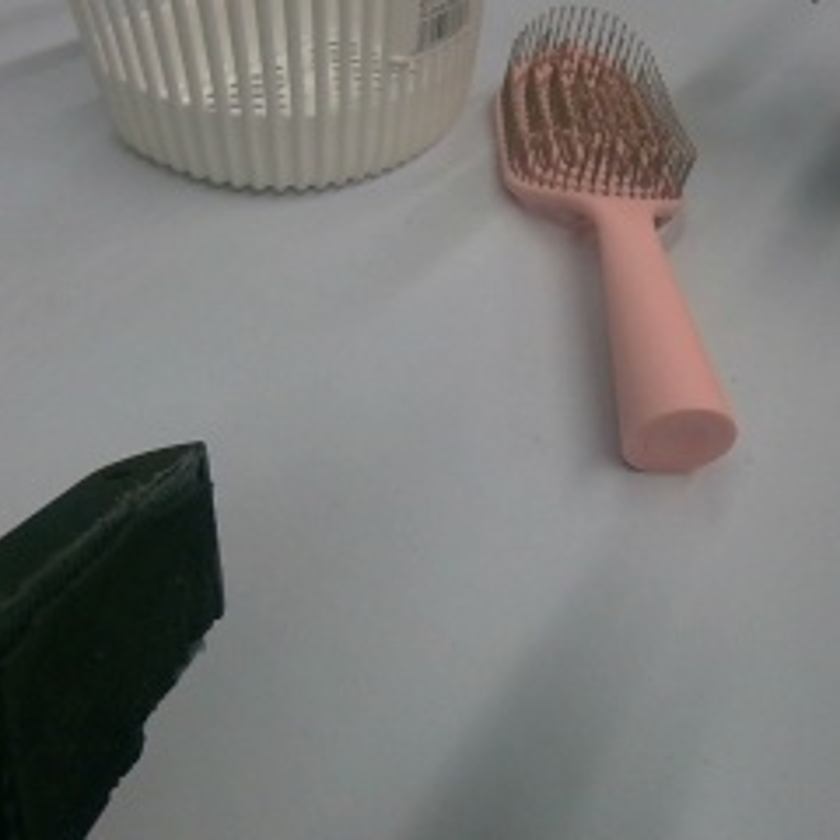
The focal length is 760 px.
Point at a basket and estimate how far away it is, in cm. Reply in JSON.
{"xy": [278, 89], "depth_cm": 23.8}
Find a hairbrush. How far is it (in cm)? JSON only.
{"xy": [621, 246], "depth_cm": 24.9}
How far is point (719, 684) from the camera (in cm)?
18.1
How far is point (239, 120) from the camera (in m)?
0.244
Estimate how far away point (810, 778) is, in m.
0.170
